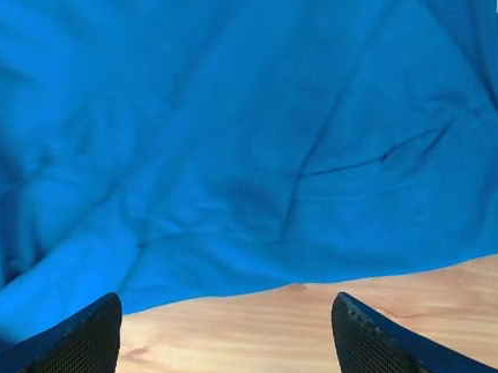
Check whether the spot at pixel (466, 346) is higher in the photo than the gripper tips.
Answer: No.
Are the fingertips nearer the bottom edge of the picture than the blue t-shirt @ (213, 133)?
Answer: Yes.
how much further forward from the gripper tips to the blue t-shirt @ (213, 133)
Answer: Moving straight along its axis, the tool tip reaches the level of the blue t-shirt @ (213, 133) after 10 centimetres.
